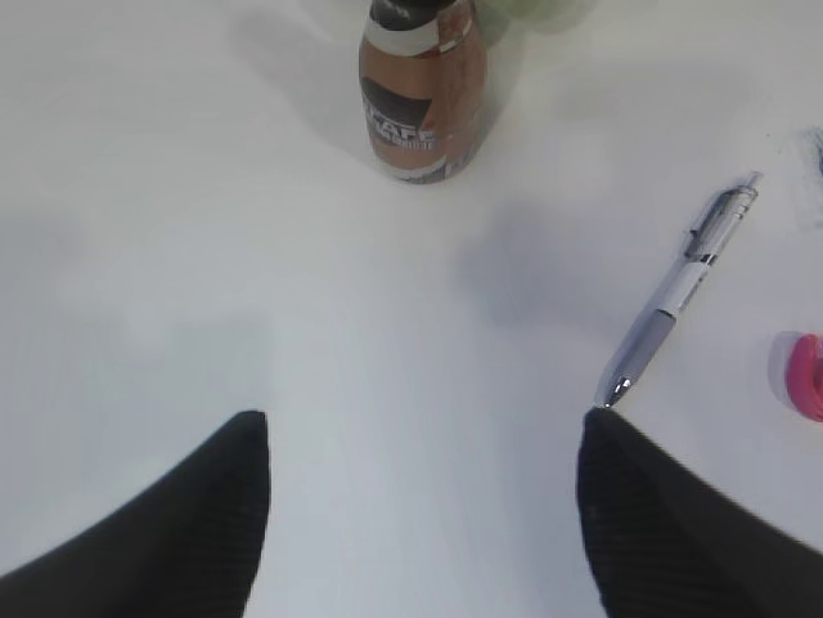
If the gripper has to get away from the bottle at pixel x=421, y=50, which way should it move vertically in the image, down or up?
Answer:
down
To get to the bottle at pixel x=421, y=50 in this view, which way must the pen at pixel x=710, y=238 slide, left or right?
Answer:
left
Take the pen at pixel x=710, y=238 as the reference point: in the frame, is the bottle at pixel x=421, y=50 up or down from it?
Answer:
up
